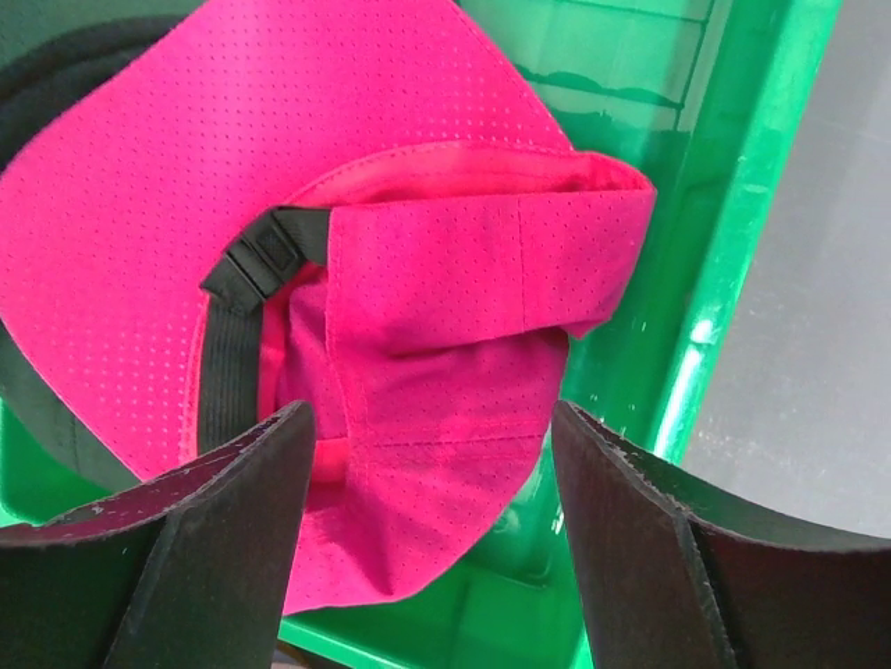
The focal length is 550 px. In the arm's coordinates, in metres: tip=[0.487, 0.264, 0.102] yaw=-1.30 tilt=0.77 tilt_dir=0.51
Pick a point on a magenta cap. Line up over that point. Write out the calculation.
Magenta cap: pixel (418, 321)
Spot straight below the gripper: (450, 392)
Error right in the picture ≈ -0.012 m
Error up in the picture ≈ 0.022 m
Picture right, in the arm's axes = (cos(yaw), sin(yaw)) = (cos(-1.30), sin(-1.30)) = (0.267, -0.964)
Picture up, in the arm's axes = (-sin(yaw), cos(yaw)) = (0.964, 0.267)
Move = error right × picture right + error up × picture up = -0.012 × (0.267, -0.964) + 0.022 × (0.964, 0.267) = (0.018, 0.017) m
Target = tip + move = (0.487, 0.264) + (0.018, 0.017) = (0.505, 0.281) m
Distance to move = √(0.018² + 0.017²) = 0.025 m
Lined up already (within 0.02 m)? 0.025 ≥ 0.02, so no
